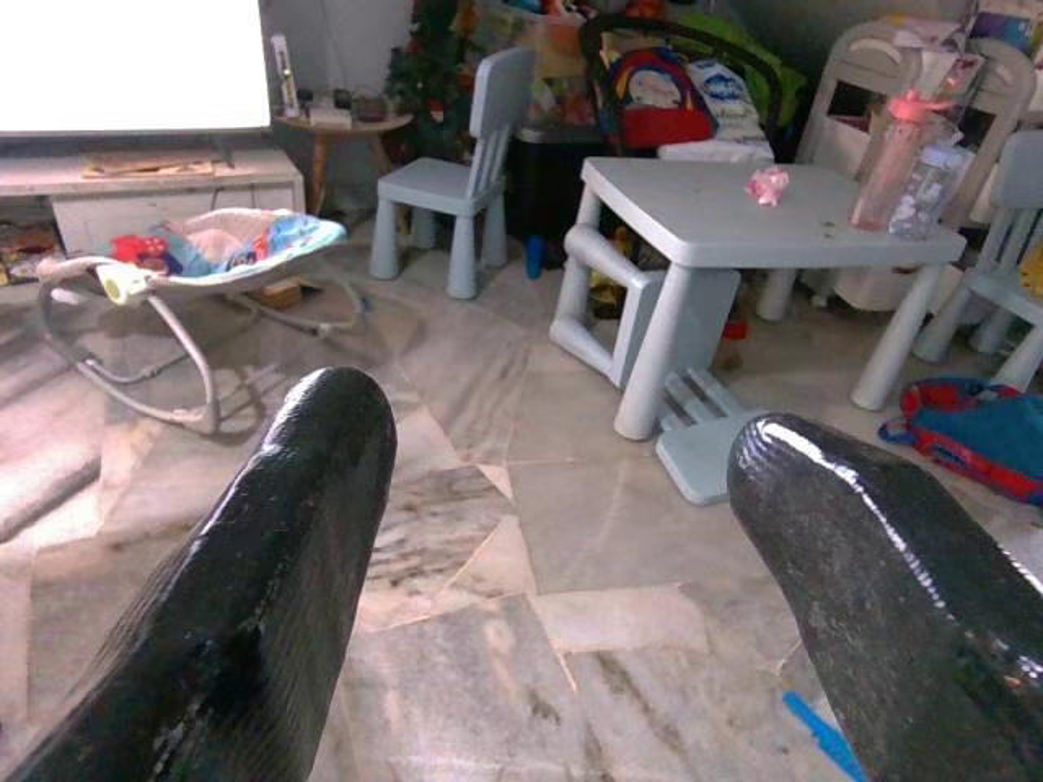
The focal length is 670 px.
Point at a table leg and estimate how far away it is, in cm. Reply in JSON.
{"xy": [871, 391], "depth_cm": 160.7}
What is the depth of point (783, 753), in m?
0.923
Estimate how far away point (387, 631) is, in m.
0.997
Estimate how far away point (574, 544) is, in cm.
117.0
